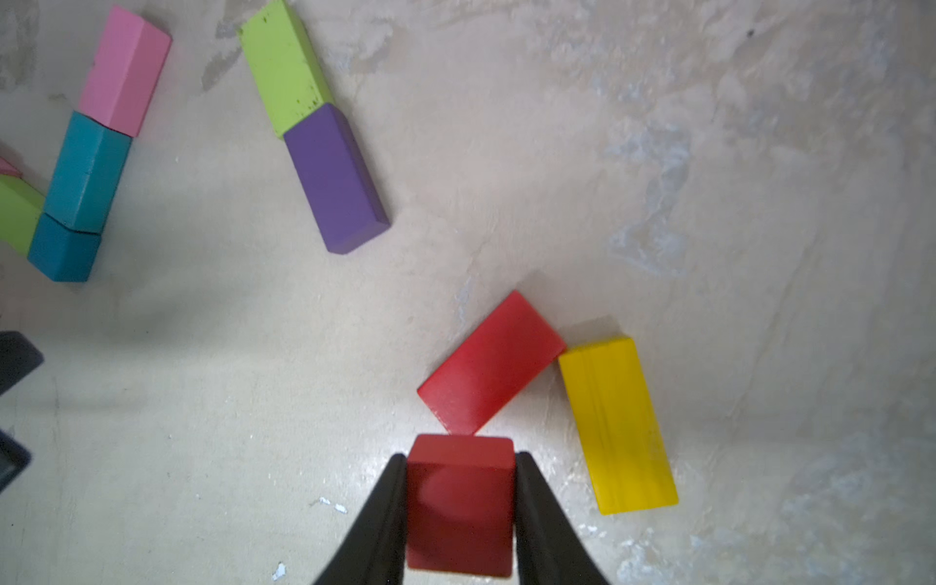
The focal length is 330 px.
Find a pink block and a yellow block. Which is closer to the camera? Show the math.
Pink block: pixel (124, 70), depth ≈ 18.7 cm
Yellow block: pixel (619, 424), depth ≈ 12.7 cm
Depths: 12.7 < 18.7
Closer to the camera: yellow block
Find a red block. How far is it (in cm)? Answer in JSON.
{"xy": [457, 501], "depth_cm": 8.5}
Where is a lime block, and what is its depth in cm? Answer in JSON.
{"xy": [283, 75], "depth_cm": 16.2}
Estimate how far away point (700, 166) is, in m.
0.134
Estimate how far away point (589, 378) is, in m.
0.130
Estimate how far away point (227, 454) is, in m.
0.185
